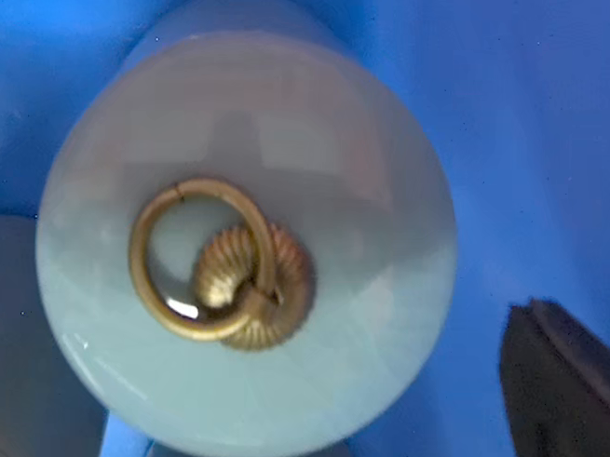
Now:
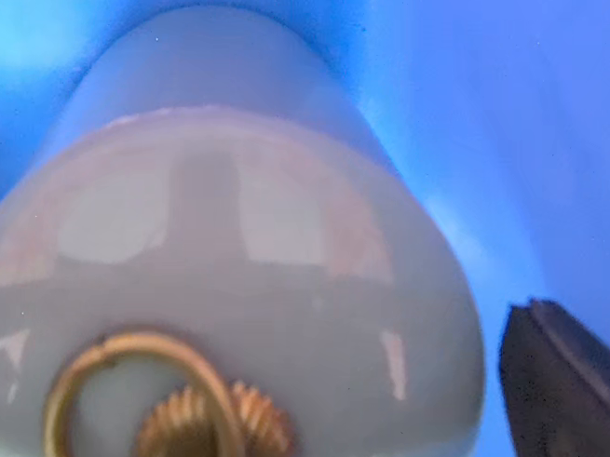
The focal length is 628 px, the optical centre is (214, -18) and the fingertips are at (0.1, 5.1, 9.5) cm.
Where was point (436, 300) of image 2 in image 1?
[419, 175]
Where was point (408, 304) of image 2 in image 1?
[398, 176]
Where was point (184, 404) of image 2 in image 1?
[233, 237]
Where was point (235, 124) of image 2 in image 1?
[277, 44]
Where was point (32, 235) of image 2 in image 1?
[117, 117]
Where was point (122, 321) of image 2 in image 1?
[191, 173]
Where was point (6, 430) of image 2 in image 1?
[100, 256]
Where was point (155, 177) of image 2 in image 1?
[215, 79]
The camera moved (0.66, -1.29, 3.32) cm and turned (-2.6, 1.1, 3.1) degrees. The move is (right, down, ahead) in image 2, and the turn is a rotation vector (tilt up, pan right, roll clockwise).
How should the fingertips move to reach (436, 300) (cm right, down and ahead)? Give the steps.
Same point in image 1: (419, 175)
Lens distortion: small
Without the rotation = (419, 175) rotated by (2.6, -1.1, -3.1) degrees = (412, 132)
Disparity in y = 132 − 300 = -168 px
Pixels from centre = 132 − (-18) = 150 px
Depth = (focal length × move down − pixels from centre × move ahead) / disparity = (628 × (-1.29) − 150 × 3.32) / (-168) = (-810.12 − 498) / (-168) = -1308.12 / (-168) = 7.8 cm
Right of the camera ≈ 2.8 cm
Down from the camera ≈ 3.7 cm
Offset = (right, down, depth) − fingertips = (2.8, 3.7, 7.8) − (0.1, 5.1, 9.5) = (2.7, -1.4, -1.7) cm
Between the fingers? no
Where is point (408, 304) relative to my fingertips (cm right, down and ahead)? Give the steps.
Same point in image 1: (398, 176)
Lens distortion: small
Without the rotation = (398, 176) rotated by (2.6, -1.1, -3.1) degrees = (392, 135)
Disparity in y = 135 − 304 = -169 px
Pixels from centre = 135 − (-18) = 153 px
Depth = (focal length × move down − pixels from centre × move ahead) / disparity = (628 × (-1.29) − 153 × 3.32) / (-169) = (-810.12 − 507.96) / (-169) = -1318.08 / (-169) = 7.8 cm
Right of the camera ≈ 2.4 cm
Down from the camera ≈ 3.8 cm
Offset = (right, down, depth) − fingertips = (2.4, 3.8, 7.8) − (0.1, 5.1, 9.5) = (2.3, -1.3, -1.7) cm
Between the fingers? no
